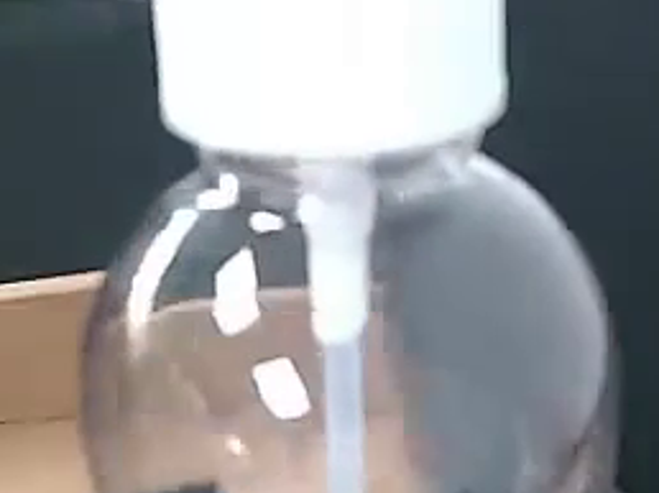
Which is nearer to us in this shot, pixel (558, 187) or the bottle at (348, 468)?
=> The bottle at (348, 468), I think.
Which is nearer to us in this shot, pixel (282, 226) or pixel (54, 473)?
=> Pixel (282, 226), I think.
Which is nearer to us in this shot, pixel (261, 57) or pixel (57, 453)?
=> Pixel (261, 57), I think.
